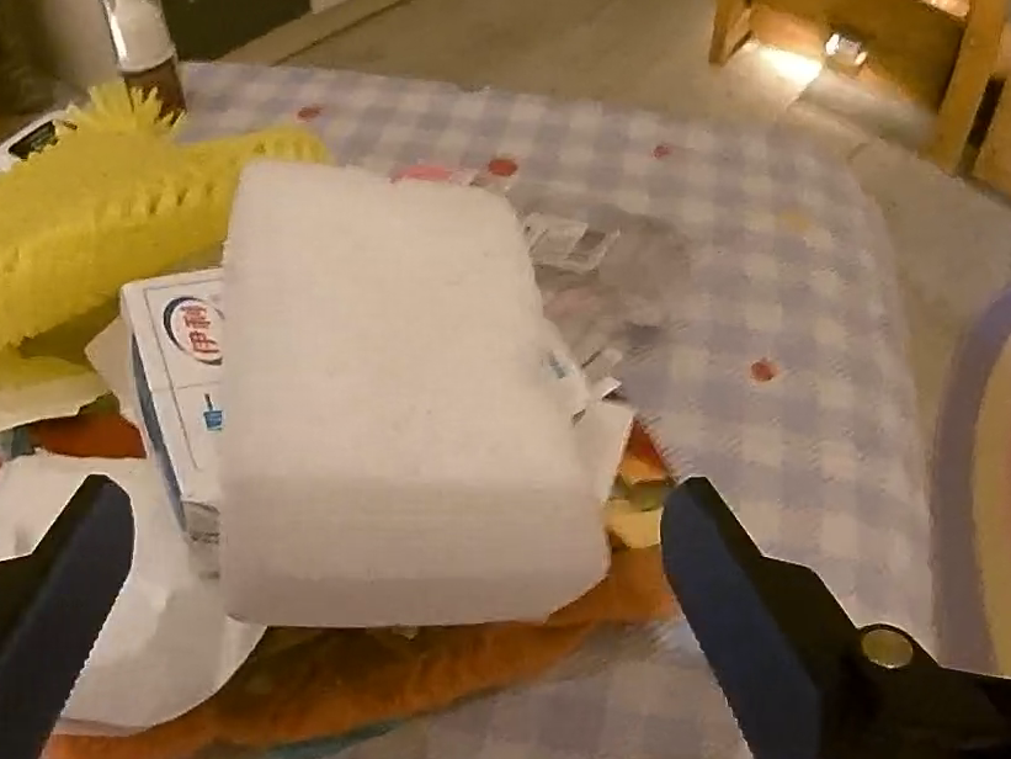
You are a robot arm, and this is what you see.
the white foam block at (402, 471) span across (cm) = 7
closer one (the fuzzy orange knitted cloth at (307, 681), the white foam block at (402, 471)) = white foam block
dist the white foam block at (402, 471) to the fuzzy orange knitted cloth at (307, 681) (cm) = 8
